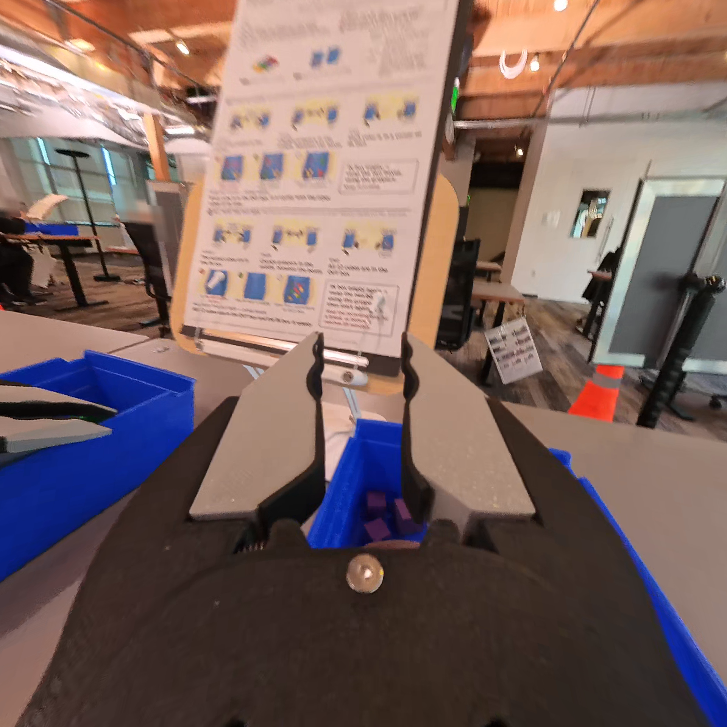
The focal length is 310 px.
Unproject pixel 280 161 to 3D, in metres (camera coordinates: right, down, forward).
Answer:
(-0.097, -0.237, 0.358)

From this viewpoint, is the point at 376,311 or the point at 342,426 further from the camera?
the point at 342,426

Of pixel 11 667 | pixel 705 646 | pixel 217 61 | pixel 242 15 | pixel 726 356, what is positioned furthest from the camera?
pixel 217 61

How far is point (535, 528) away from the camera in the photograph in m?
0.060

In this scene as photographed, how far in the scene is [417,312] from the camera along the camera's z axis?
31.1 cm

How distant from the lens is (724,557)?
314 millimetres

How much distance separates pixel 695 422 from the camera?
2.058 metres

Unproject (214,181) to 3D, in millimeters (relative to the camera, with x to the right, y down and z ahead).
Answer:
(-188, -229, 384)

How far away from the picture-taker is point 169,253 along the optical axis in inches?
34.15

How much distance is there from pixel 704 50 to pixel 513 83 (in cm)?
220.4

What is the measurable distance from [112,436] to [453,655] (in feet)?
1.247

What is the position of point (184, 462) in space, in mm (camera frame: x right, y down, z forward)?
(-42, 24, 72)

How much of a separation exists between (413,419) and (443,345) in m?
1.967

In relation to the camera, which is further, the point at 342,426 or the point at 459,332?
the point at 459,332

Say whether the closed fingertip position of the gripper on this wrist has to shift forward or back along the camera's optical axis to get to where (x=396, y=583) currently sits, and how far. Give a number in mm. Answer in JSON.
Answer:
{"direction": "back", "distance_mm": 104}

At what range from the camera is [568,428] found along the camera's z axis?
51.8 cm

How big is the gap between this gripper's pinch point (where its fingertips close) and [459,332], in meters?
1.863

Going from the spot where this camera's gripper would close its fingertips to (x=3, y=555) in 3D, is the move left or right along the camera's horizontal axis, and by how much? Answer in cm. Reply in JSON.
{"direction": "left", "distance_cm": 29.7}

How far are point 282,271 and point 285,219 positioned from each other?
6.1cm

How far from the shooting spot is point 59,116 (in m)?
4.956

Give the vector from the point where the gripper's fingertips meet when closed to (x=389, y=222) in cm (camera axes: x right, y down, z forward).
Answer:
(2.7, -13.4, 16.7)

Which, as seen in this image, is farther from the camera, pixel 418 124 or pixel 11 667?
pixel 418 124

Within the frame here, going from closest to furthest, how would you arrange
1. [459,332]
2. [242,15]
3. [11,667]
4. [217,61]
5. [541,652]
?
[541,652] → [11,667] → [242,15] → [459,332] → [217,61]

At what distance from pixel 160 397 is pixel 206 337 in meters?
0.086

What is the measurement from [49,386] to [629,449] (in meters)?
0.845

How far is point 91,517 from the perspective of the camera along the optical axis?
311 mm

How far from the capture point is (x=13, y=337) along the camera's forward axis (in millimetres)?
734
